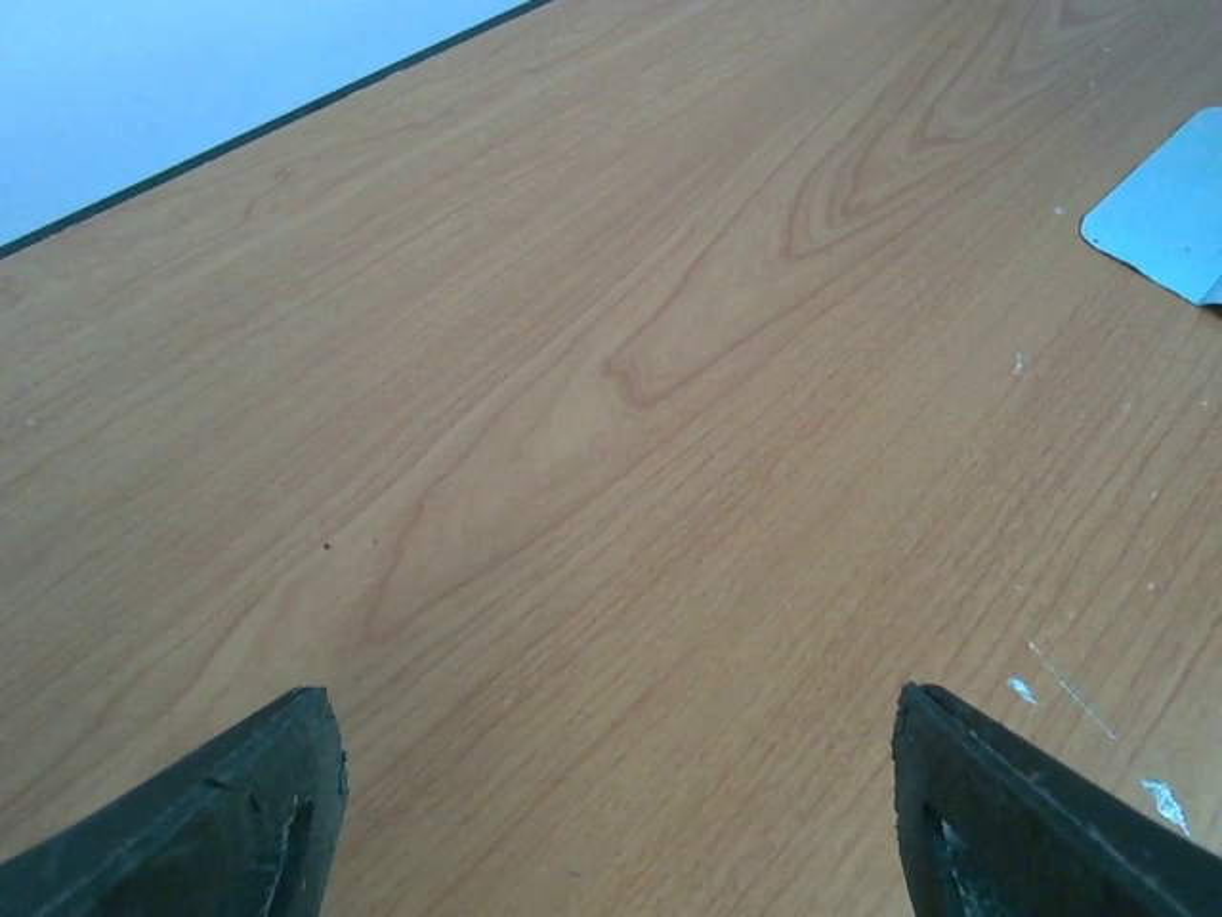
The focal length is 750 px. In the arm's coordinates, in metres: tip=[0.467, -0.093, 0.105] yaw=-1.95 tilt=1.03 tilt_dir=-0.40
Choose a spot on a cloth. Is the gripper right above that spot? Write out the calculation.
Cloth: pixel (1169, 214)
Spot straight below the gripper: (605, 839)
Gap right in the image ≈ 0.226 m
Gap up in the image ≈ 0.226 m
Image right, in the arm's axes = (cos(yaw), sin(yaw)) = (cos(-1.95), sin(-1.95)) = (-0.370, -0.929)
Image up, in the arm's axes = (-sin(yaw), cos(yaw)) = (0.929, -0.370)
Move = gap right × image right + gap up × image up = 0.226 × (-0.370, -0.929) + 0.226 × (0.929, -0.370) = (0.126, -0.294) m
Target = tip + move = (0.467, -0.093) + (0.126, -0.294) = (0.593, -0.387) m
Length of the move = √(0.126² + (-0.294)²) = 0.320 m
Lined up (within 0.02 m)? 0.320 ≥ 0.02, so no
